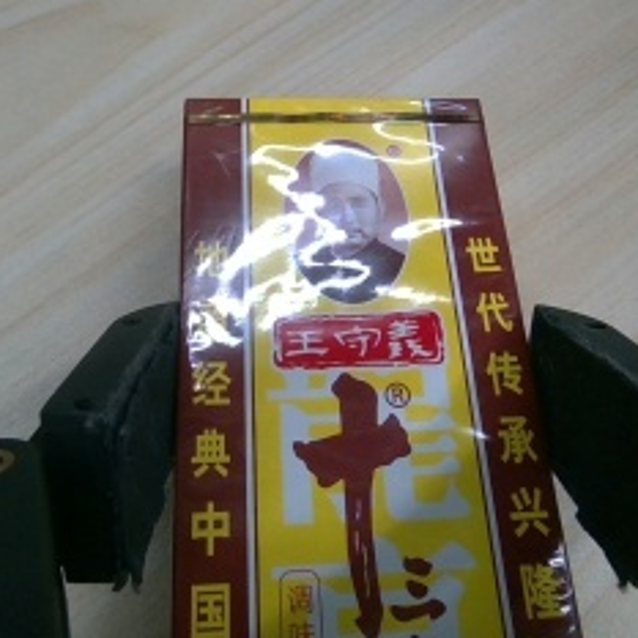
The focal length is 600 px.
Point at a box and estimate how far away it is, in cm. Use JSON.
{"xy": [365, 510], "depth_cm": 7.8}
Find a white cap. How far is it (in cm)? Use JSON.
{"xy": [340, 165], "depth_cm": 9.7}
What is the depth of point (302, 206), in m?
0.094
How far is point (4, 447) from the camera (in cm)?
6.4
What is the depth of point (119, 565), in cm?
6.9
